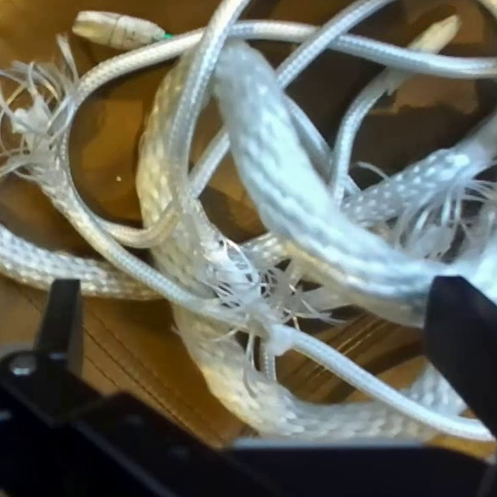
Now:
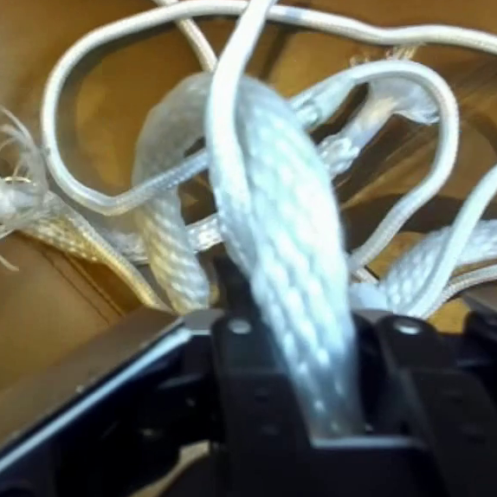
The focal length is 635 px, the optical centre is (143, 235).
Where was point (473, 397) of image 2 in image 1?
on the gripper
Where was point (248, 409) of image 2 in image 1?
on the gripper
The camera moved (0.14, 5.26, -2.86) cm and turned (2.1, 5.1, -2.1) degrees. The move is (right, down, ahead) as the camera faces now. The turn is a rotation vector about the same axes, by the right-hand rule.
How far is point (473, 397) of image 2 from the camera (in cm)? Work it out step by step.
Match in image 1: it moves with the camera, so can't triangulate
Depth ≈ 9.7 cm
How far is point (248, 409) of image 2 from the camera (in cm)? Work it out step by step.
Match in image 1: it moves with the camera, so can't triangulate
Depth ≈ 9.5 cm
